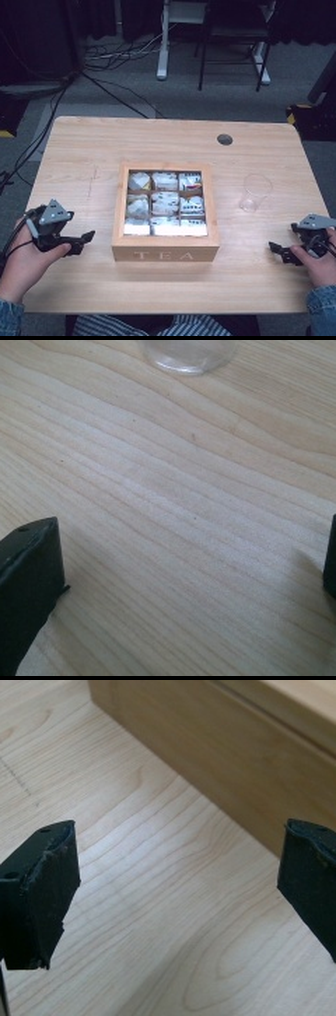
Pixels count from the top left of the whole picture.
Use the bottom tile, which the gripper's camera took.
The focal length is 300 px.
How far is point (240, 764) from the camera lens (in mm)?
158

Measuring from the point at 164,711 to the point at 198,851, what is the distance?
0.086 meters

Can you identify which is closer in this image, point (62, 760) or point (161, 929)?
point (161, 929)

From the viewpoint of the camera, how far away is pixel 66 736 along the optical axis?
22.4 centimetres

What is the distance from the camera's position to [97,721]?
0.232 meters

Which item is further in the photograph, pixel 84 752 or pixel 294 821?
pixel 84 752

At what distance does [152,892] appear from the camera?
0.166 meters

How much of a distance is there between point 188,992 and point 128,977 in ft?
0.096

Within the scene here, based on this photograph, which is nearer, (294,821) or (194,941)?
(294,821)

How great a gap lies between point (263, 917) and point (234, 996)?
1.69 inches

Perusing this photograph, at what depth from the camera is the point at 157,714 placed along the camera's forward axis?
18.7 centimetres

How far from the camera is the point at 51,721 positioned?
0.231 meters

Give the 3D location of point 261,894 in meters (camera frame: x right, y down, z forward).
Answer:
(0.051, 0.026, 0.167)

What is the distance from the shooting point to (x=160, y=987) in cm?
14.3

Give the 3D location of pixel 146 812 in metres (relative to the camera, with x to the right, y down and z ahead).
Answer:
(-0.014, -0.022, 0.192)

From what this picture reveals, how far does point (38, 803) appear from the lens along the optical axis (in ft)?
0.634

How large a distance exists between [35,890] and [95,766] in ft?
0.505
